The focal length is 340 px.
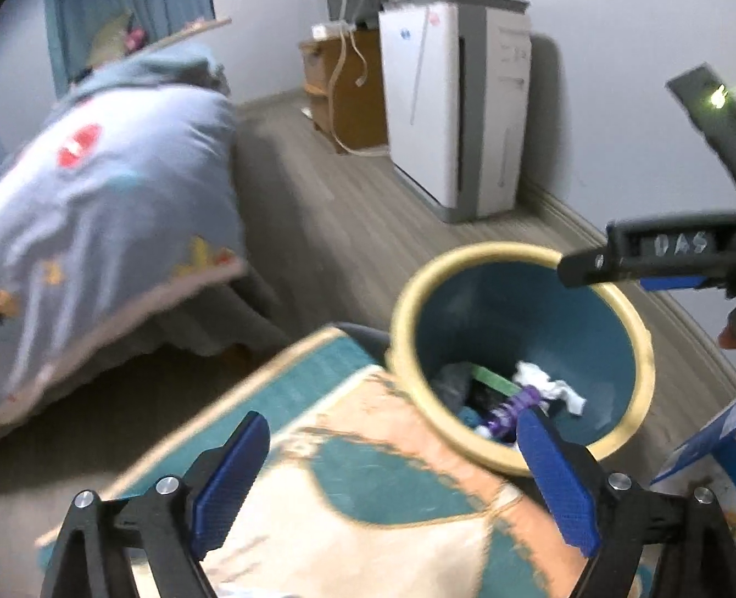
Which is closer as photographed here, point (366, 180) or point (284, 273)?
point (284, 273)

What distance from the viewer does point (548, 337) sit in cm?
41.0

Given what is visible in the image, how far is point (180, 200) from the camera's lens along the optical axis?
0.31 metres

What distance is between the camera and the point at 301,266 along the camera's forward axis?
2.671 ft

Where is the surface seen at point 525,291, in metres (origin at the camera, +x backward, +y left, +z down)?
(-0.388, -0.195, -0.011)

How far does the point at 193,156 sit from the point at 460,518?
0.42 m

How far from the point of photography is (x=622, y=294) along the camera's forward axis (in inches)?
11.53

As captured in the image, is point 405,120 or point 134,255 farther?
point 405,120

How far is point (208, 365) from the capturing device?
2.083ft

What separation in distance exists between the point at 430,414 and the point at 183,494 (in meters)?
0.20

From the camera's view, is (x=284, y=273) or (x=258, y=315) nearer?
(x=258, y=315)

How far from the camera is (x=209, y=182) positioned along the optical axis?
1.059 ft

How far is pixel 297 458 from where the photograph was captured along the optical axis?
259mm

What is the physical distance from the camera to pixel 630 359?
26.3 centimetres

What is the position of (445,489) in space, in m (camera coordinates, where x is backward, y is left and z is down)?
(-0.224, -0.058, 0.145)

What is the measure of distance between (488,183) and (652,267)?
796 millimetres

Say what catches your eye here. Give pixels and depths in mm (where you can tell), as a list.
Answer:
- wooden cabinet (340,91): 1096 mm
- blue quilt (93,223)
- white air purifier (455,108): 644 mm
- blue-and-white bag (724,454)
